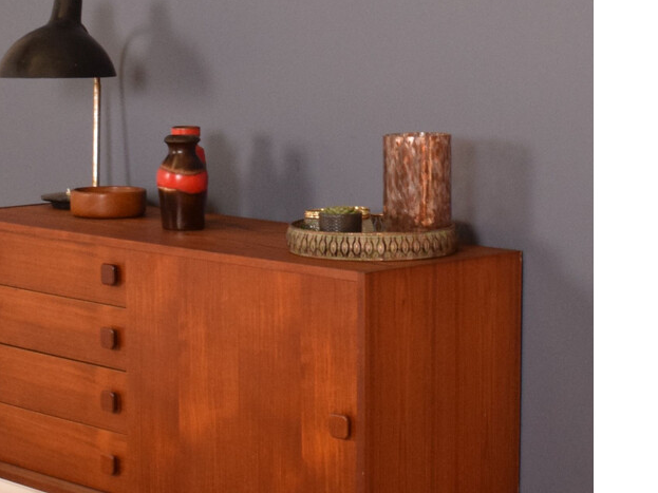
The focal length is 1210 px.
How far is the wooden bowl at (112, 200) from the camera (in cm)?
268.8
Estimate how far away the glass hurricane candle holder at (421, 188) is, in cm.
216.4
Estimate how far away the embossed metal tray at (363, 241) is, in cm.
206.8
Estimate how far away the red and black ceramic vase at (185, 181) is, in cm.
247.1
